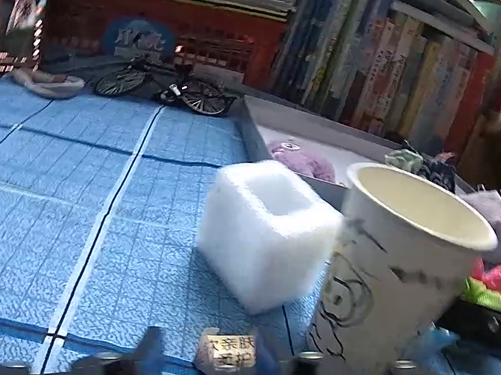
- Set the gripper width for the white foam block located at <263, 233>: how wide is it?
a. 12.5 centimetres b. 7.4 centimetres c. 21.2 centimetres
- b.
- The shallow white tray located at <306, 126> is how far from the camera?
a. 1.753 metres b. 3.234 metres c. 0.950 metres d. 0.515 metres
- d.
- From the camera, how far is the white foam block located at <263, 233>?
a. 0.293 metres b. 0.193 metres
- b.
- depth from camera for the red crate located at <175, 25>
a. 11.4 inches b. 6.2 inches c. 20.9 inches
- c.
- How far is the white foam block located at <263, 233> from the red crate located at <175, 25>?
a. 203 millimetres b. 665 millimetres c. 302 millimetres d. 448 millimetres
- d.
